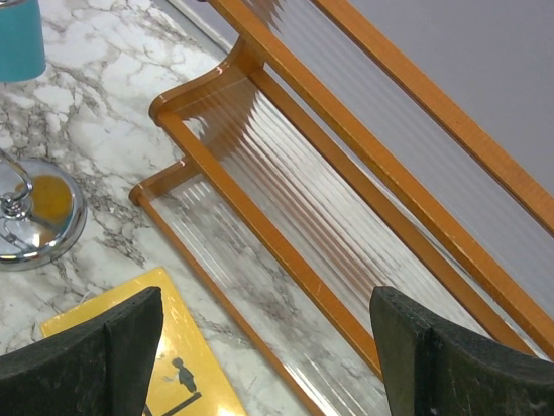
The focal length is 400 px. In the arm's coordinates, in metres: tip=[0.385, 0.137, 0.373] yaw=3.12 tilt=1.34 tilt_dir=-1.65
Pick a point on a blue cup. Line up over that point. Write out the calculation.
Blue cup: at (2, 37)
Going straight down, the gripper lands at: (204, 388)
Error right in the picture ≈ -0.188 m
Error up in the picture ≈ 0.229 m
Picture right, in the arm's axes = (cos(yaw), sin(yaw)) = (cos(3.12), sin(3.12)) = (-1.000, 0.022)
Picture up, in the arm's axes = (-sin(yaw), cos(yaw)) = (-0.022, -1.000)
Move = error right * picture right + error up * picture up = -0.188 * (-1.000, 0.022) + 0.229 * (-0.022, -1.000) = (0.183, -0.233) m
Goal = tip + move = (0.385, 0.137) + (0.183, -0.233) = (0.568, -0.096) m
Distance to move = sqrt(0.183^2 + (-0.233)^2) = 0.296 m
Lined up to begin with (within 0.02 m)? 0.296 >= 0.02, so no
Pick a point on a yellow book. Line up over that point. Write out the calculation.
Yellow book: at (195, 413)
Going straight down, the gripper lands at: (204, 388)
Error right in the picture ≈ -0.008 m
Error up in the picture ≈ -0.026 m
Picture right, in the arm's axes = (cos(yaw), sin(yaw)) = (cos(3.12), sin(3.12)) = (-1.000, 0.022)
Picture up, in the arm's axes = (-sin(yaw), cos(yaw)) = (-0.022, -1.000)
Move = error right * picture right + error up * picture up = -0.008 * (-1.000, 0.022) + (-0.026) * (-0.022, -1.000) = (0.009, 0.026) m
Goal = tip + move = (0.385, 0.137) + (0.009, 0.026) = (0.394, 0.163) m
Distance to move = sqrt(0.009^2 + 0.026^2) = 0.028 m
Lined up to begin with (within 0.02 m)? 0.028 >= 0.02, so no
